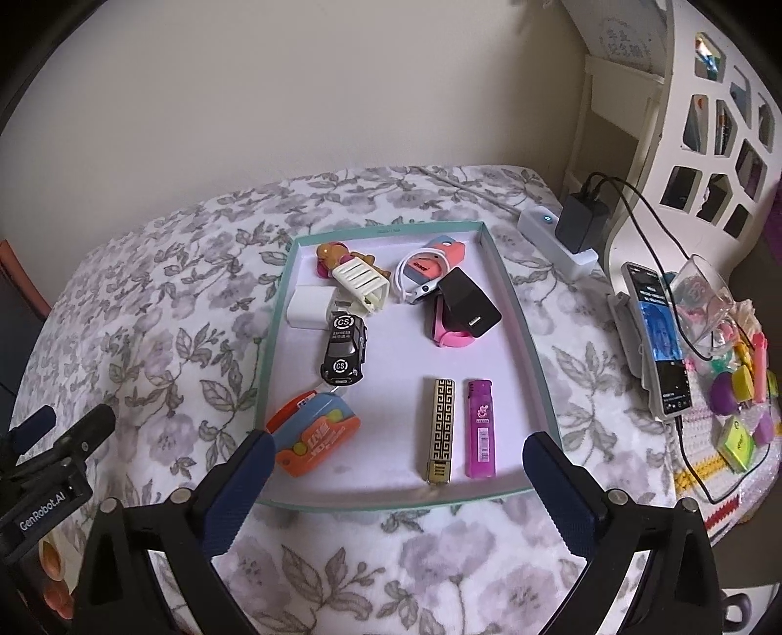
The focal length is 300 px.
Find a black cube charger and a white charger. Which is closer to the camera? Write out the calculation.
Black cube charger: pixel (469, 303), depth ≈ 23.0 cm
White charger: pixel (312, 308), depth ≈ 27.3 cm
Comparison: 23.0 < 27.3
Answer: black cube charger
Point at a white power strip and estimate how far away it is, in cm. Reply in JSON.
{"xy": [544, 235], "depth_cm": 32.4}
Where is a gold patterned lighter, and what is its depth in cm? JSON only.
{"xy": [439, 430], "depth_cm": 21.9}
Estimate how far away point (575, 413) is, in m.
0.228
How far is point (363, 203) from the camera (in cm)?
41.6
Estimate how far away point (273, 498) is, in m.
0.205
